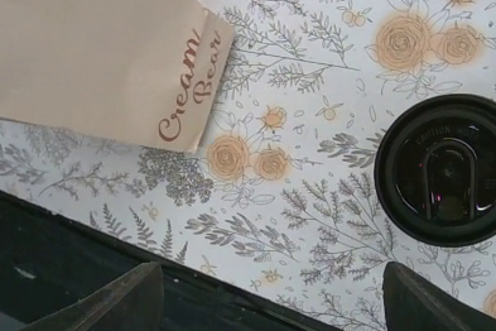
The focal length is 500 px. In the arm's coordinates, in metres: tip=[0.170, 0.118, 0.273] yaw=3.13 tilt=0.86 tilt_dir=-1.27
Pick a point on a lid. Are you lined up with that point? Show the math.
Lid: pixel (456, 154)
Going straight down, the gripper lands at: (386, 212)
Error right in the picture: about 0.052 m
Error up in the picture: about 0.041 m
Picture right, in the arm's axes = (cos(yaw), sin(yaw)) = (cos(3.13), sin(3.13)) = (-1.000, 0.012)
Picture up, in the arm's axes = (-sin(yaw), cos(yaw)) = (-0.012, -1.000)
Move = error right * picture right + error up * picture up = 0.052 * (-1.000, 0.012) + 0.041 * (-0.012, -1.000) = (-0.052, -0.040) m
New position = tip + move = (0.170, 0.118) + (-0.052, -0.040) = (0.118, 0.078) m
Length of the move = sqrt((-0.052)^2 + (-0.040)^2) = 0.066 m
Lined up (within 0.02 m)? 0.066 >= 0.02, so no
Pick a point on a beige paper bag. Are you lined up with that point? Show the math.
Beige paper bag: pixel (15, 14)
Going straight down, the gripper lands at: (386, 212)
Error right in the picture: about -0.146 m
Error up in the picture: about 0.106 m
Picture right, in the arm's axes = (cos(yaw), sin(yaw)) = (cos(3.13), sin(3.13)) = (-1.000, 0.012)
Picture up, in the arm's axes = (-sin(yaw), cos(yaw)) = (-0.012, -1.000)
Move = error right * picture right + error up * picture up = -0.146 * (-1.000, 0.012) + 0.106 * (-0.012, -1.000) = (0.145, -0.108) m
New position = tip + move = (0.170, 0.118) + (0.145, -0.108) = (0.315, 0.010) m
Length of the move = sqrt(0.145^2 + (-0.108)^2) = 0.181 m
Lined up (within 0.02 m)? 0.181 >= 0.02, so no
